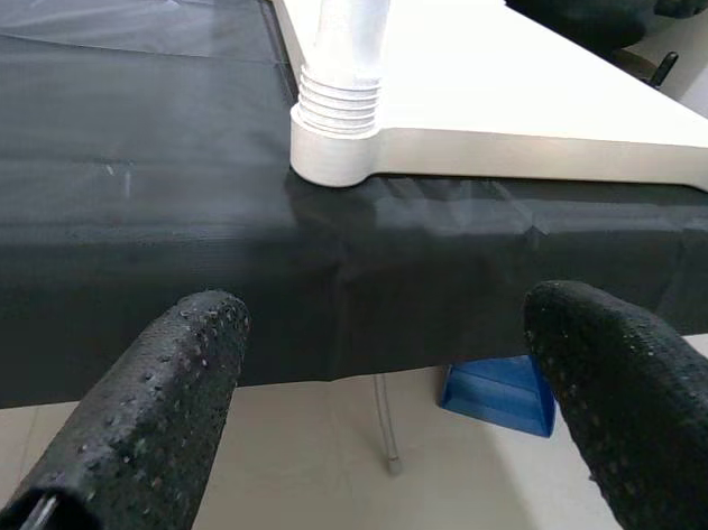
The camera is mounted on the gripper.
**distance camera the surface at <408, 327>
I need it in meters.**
0.270m

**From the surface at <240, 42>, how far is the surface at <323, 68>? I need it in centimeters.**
23.9cm

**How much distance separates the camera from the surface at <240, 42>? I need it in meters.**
0.429m

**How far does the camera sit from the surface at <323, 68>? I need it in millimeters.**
236mm

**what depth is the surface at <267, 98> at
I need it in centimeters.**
34.6cm

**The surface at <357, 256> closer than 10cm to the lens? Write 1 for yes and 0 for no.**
0

